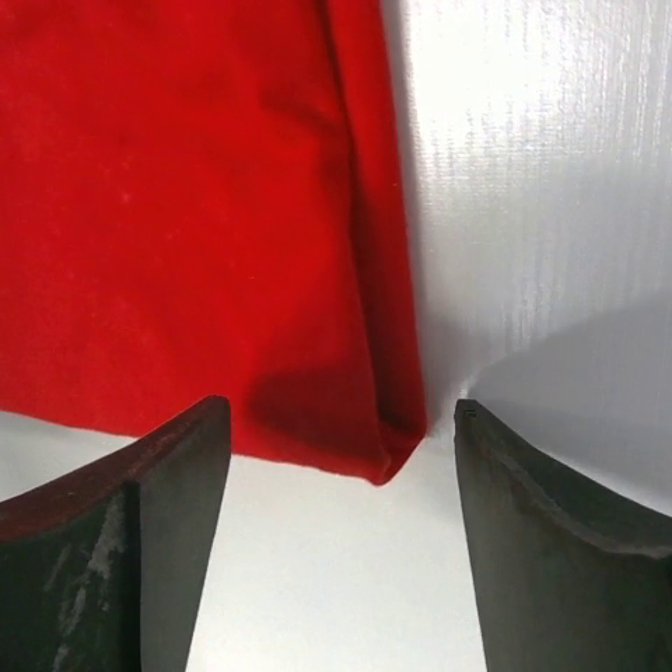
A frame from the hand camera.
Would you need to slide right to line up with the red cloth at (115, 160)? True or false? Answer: false
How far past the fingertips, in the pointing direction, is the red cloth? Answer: About 6.3 centimetres.
